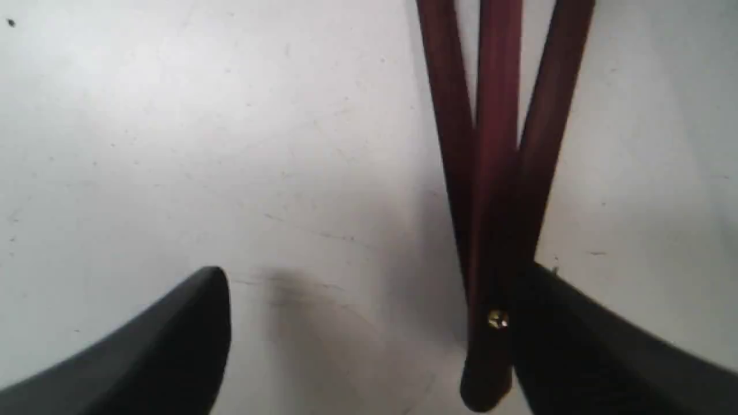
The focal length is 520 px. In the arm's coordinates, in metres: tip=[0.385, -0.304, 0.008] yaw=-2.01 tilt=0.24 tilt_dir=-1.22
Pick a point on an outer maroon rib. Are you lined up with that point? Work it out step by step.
Outer maroon rib: at (441, 45)
Spot straight below the gripper: (349, 256)
Offset right in the picture ≈ 0.028 m
Offset up in the picture ≈ 0.061 m
Picture right, in the arm's axes = (cos(yaw), sin(yaw)) = (cos(-2.01), sin(-2.01)) = (-0.425, -0.905)
Picture up, in the arm's axes = (-sin(yaw), cos(yaw)) = (0.905, -0.425)
Move = offset right × picture right + offset up × picture up = 0.028 × (-0.425, -0.905) + 0.061 × (0.905, -0.425) = (0.043, -0.051) m
Goal = tip + move = (0.385, -0.304) + (0.043, -0.051) = (0.428, -0.355) m
Length of the move = √(0.043² + (-0.051)²) = 0.067 m
Lined up (within 0.02 m)? 0.067 ≥ 0.02, so no
